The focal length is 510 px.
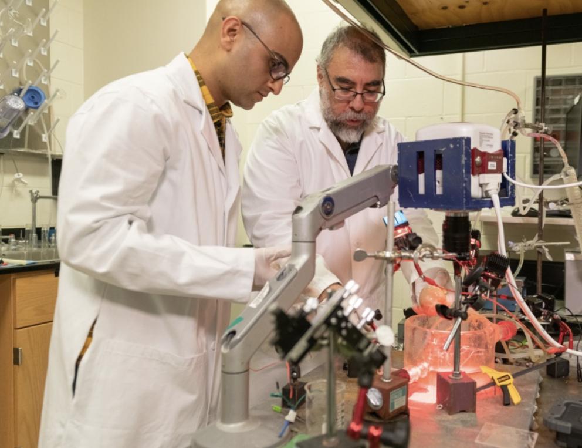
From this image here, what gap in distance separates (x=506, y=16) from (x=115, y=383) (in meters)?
1.55

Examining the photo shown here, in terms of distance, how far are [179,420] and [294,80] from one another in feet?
7.76

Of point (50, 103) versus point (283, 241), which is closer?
point (283, 241)

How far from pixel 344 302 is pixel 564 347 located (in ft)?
2.42

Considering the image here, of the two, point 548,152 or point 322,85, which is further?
point 548,152

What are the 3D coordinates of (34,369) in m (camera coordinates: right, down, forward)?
(-1.13, 0.64, 2.25)

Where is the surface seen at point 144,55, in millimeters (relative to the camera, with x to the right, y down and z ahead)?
(-870, -996, 3016)

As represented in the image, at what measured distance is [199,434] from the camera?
747 millimetres

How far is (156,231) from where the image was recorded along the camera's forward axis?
1.04 meters

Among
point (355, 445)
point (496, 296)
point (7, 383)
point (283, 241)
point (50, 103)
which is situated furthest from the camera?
point (50, 103)

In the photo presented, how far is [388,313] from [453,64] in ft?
7.15

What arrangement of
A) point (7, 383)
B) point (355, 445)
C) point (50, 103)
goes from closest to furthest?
point (355, 445), point (7, 383), point (50, 103)

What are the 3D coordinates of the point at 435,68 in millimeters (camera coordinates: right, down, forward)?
(771, -829, 2727)

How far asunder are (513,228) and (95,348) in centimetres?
220

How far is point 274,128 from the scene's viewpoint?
5.70 feet

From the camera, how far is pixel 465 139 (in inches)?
34.3

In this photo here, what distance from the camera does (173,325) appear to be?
3.43ft

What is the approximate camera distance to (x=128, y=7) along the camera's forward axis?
305cm

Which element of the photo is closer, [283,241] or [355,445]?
[355,445]

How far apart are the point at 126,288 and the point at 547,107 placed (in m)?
2.33

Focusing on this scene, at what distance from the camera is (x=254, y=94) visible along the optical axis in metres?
1.24

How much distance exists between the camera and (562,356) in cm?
117

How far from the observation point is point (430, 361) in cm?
105
